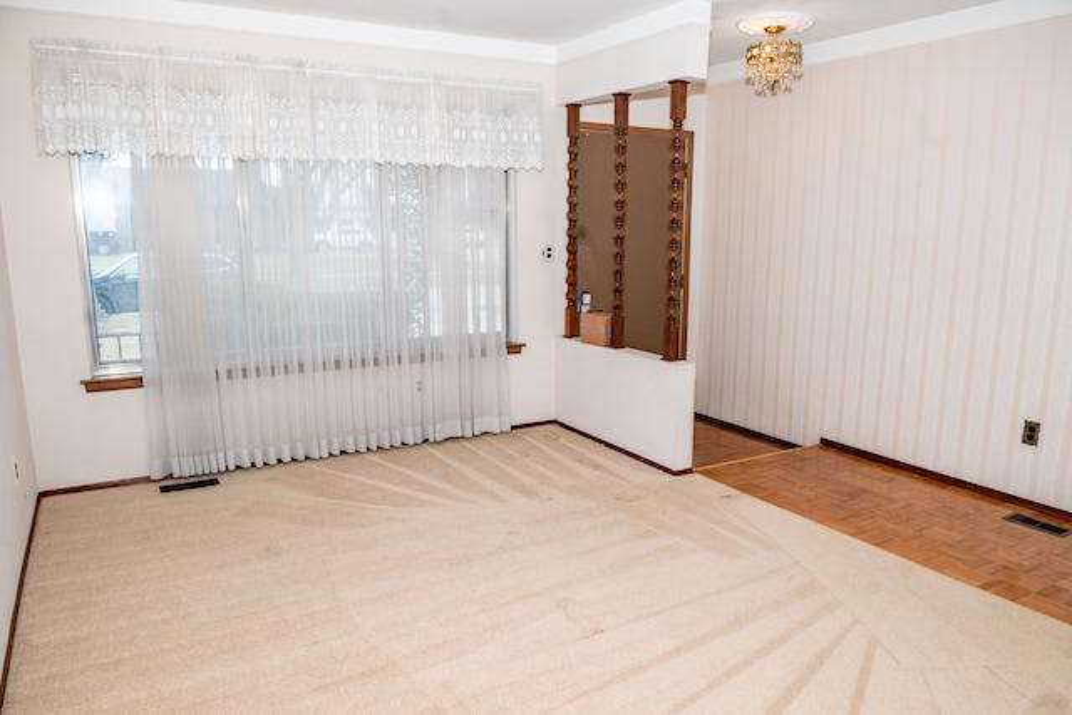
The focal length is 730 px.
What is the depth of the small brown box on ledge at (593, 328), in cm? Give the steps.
Endpoints: (595, 310), (595, 345)
Physical span ≈ 23.9 cm
Span in the image = 345 - 310 = 35 px
Distance = focal length · physical span / span in the image = 730 · 23.9 / 35 = 498.5 cm
